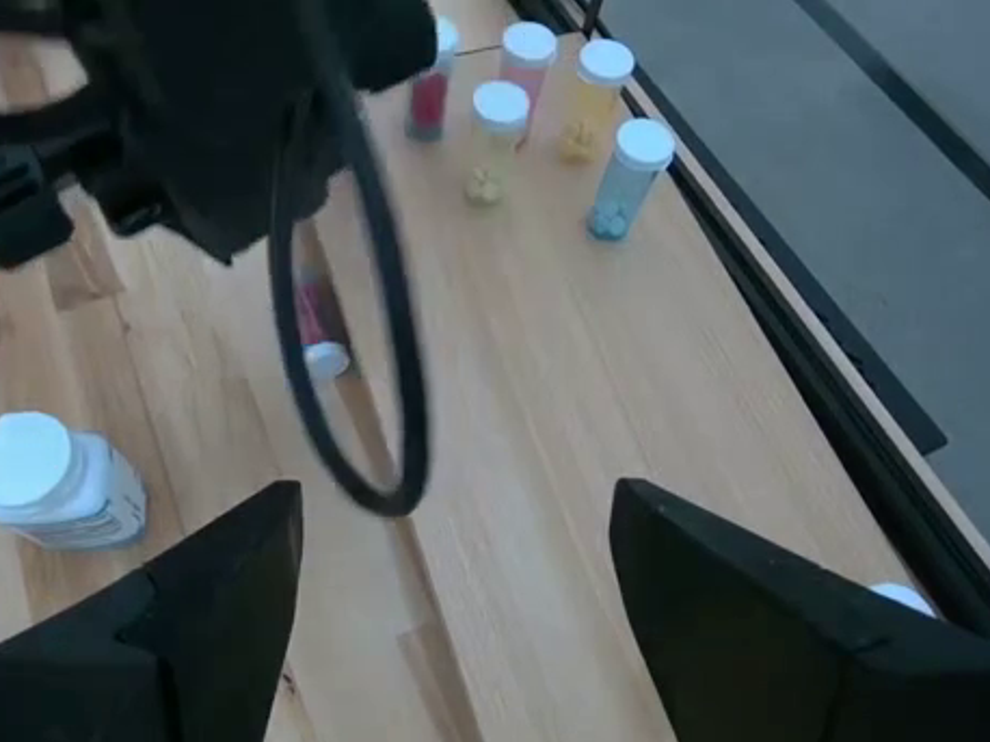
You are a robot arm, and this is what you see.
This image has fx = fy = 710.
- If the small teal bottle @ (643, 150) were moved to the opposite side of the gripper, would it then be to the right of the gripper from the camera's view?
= no
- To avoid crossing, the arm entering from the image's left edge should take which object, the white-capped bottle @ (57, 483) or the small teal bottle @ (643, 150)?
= the white-capped bottle
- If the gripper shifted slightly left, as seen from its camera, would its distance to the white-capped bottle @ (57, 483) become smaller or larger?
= smaller
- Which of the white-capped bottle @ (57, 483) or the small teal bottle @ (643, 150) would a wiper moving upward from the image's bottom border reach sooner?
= the white-capped bottle
